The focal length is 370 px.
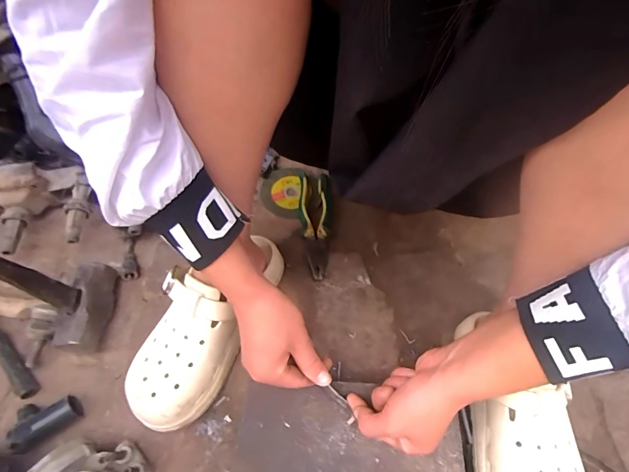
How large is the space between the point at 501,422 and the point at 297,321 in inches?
9.01

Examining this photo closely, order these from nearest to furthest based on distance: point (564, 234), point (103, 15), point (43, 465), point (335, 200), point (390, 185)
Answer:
point (103, 15)
point (564, 234)
point (390, 185)
point (43, 465)
point (335, 200)

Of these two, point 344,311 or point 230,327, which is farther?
point 344,311

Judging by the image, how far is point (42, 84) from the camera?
268 mm

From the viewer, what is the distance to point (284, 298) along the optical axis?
35.3 cm

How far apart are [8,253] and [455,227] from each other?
2.105 feet

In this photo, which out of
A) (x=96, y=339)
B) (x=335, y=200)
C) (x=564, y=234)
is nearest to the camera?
(x=564, y=234)

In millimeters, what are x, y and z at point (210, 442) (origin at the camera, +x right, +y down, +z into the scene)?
(-115, 233, 423)

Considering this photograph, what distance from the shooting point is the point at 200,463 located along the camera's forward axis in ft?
1.351

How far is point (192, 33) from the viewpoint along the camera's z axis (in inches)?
9.46

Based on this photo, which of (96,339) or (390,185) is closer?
(390,185)

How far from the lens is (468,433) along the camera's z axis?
401 millimetres

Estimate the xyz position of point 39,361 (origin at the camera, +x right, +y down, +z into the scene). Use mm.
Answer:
(-327, 151, 466)

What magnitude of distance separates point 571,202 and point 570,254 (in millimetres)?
48

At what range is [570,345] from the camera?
247 mm

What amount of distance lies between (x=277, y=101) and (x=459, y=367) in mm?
268

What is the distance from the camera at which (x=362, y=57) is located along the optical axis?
0.264 m

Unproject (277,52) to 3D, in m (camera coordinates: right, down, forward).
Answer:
(-0.025, -0.132, 0.265)

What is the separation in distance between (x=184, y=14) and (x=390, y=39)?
13.8cm

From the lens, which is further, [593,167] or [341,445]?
[341,445]

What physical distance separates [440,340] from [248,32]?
432 millimetres

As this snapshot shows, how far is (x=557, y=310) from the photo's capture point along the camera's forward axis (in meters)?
0.258

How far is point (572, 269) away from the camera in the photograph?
0.279 meters
